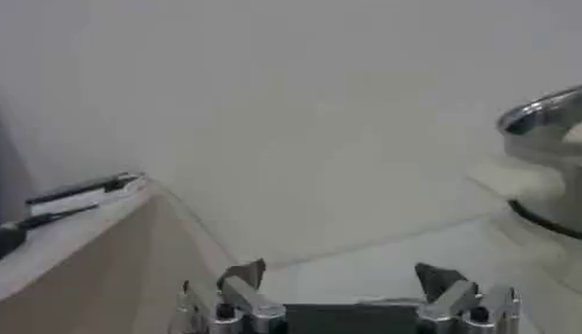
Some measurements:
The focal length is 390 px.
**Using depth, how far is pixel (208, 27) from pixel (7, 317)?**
roughly 71.0 cm

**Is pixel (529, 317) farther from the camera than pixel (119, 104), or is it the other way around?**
pixel (119, 104)

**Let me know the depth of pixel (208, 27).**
roughly 63.7 cm

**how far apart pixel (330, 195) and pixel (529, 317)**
roughly 36.1 cm

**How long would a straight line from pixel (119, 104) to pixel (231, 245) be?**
roughly 31.6 cm

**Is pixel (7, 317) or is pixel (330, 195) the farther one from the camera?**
pixel (7, 317)

